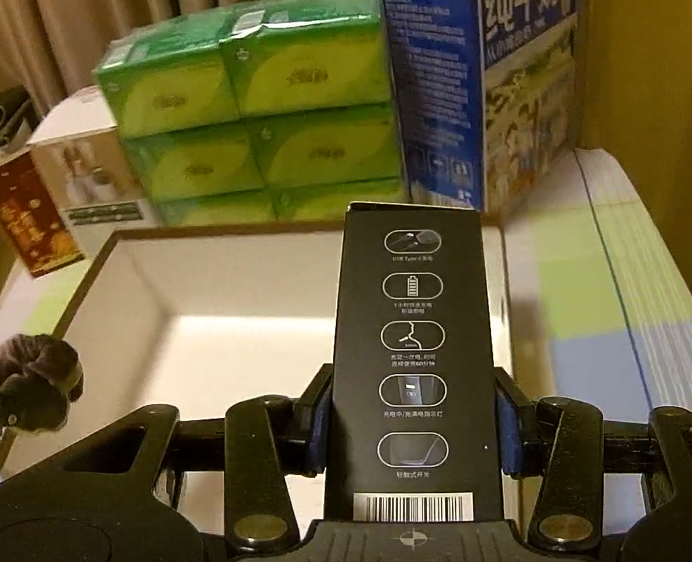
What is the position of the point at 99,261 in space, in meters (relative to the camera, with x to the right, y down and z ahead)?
(-0.217, -0.014, 0.422)

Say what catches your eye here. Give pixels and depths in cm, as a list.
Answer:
- long black FLYCO product box [414,327]: 12.8 cm
- blue milk carton box [482,62]: 37.4 cm
- checked tablecloth [609,272]: 44.9 cm

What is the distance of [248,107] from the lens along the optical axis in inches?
16.87

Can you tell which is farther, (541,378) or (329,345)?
(329,345)

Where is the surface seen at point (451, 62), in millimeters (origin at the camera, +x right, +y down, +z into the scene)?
(81, -174, 383)

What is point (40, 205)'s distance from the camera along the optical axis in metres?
0.536

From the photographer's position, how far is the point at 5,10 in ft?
3.750

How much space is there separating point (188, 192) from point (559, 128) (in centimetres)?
41.8

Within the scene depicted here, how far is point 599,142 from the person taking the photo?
1.896 feet

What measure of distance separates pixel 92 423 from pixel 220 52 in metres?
0.325

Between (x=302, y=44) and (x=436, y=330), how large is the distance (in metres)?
0.327

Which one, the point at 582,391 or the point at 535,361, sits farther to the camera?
the point at 535,361

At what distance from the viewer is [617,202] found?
1.680 feet

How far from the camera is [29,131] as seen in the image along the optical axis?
4.341 feet

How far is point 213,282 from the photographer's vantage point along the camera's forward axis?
46.3cm

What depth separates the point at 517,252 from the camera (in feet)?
1.611

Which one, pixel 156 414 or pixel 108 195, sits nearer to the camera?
pixel 156 414

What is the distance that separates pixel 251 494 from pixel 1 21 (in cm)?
171.6
